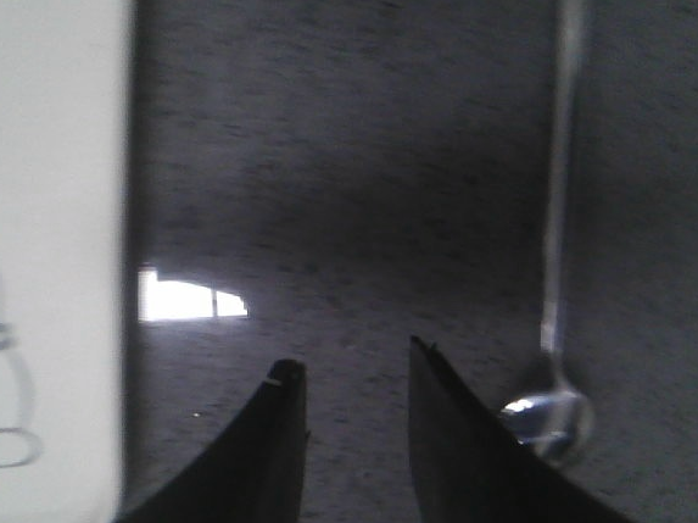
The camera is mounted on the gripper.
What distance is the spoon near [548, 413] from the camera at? 219 mm
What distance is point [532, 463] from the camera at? 78 mm
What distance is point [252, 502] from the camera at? 71 mm
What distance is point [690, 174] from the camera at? 209 mm
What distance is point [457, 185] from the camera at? 201 mm
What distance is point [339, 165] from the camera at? 195 mm
